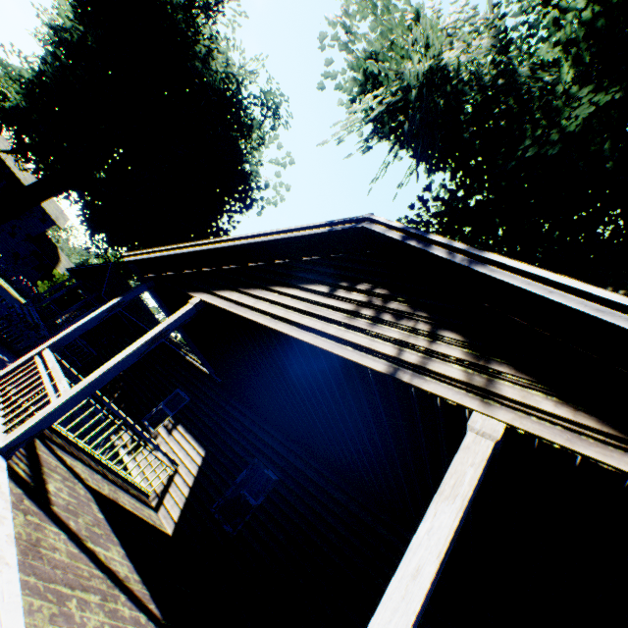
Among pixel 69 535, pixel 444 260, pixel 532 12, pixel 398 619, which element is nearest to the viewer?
pixel 398 619

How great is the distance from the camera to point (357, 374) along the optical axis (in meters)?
3.56

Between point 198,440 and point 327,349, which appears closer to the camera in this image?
point 327,349

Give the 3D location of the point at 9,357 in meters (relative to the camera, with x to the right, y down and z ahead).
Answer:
(-12.33, 1.77, 12.71)

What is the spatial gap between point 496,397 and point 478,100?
812 cm

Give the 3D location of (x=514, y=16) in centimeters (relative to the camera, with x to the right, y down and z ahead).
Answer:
(560, -831, 876)

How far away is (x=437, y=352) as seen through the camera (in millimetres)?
3205

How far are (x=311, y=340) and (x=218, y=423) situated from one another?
24.6 feet

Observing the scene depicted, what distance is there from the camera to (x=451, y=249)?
11.7ft

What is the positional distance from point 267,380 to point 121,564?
352 centimetres

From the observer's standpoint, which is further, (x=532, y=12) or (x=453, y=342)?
(x=532, y=12)

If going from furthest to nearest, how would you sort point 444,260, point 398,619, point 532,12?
1. point 532,12
2. point 444,260
3. point 398,619

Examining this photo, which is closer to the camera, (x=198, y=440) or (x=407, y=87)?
(x=407, y=87)

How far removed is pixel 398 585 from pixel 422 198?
7.75 meters

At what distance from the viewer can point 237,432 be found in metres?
9.52

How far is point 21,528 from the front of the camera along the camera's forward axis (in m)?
3.57

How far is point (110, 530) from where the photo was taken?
209 inches

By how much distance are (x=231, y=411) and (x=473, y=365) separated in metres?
8.83

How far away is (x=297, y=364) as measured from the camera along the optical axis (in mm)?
4625

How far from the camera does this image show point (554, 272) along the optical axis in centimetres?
912

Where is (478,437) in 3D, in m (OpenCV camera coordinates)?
(1.29, 0.96, 2.46)

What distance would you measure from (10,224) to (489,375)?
51.8 metres

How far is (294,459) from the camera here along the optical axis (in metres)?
8.26
